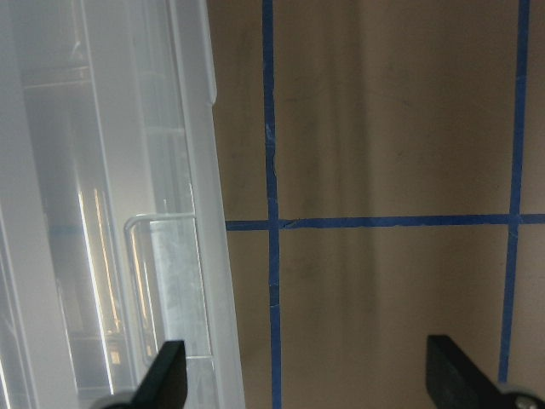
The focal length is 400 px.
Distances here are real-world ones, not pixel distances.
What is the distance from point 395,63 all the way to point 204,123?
22.4 cm

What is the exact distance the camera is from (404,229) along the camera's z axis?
39.0 centimetres

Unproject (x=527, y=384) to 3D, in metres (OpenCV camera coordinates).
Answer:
(0.267, 0.190, 0.414)

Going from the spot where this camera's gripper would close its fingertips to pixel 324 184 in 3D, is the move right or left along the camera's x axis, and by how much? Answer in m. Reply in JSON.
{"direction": "right", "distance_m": 0.036}

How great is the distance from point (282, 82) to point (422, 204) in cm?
17.9

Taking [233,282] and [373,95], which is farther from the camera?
[233,282]

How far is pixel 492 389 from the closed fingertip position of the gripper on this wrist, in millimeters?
70

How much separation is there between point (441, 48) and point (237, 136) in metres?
0.21

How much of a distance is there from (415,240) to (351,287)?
0.08 meters

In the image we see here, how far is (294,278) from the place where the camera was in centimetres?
39.7

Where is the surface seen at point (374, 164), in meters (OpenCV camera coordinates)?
(0.096, -0.038, 0.380)

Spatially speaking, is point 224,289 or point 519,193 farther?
point 519,193

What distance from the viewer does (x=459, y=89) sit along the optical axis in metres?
0.37

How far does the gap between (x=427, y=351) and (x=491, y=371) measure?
339 millimetres

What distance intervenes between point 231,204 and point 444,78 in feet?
0.77

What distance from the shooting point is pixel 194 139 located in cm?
22.4

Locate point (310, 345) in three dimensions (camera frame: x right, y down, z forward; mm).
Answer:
(37, 145, 408)

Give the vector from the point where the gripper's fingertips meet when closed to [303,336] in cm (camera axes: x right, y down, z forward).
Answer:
(1.8, 7.8, 24.6)

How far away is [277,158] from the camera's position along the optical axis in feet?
1.24

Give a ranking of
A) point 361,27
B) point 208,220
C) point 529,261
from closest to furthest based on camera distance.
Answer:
1. point 208,220
2. point 361,27
3. point 529,261

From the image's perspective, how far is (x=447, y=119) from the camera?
0.37 meters

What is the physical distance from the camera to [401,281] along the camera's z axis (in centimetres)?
39.7

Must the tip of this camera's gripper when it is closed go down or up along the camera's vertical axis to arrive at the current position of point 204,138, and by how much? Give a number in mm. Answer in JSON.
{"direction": "up", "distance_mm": 95}

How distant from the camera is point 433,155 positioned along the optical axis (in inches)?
14.92

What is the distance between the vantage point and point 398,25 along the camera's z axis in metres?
0.36

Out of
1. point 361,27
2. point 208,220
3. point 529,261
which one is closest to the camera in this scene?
point 208,220

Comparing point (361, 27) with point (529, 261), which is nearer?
point (361, 27)
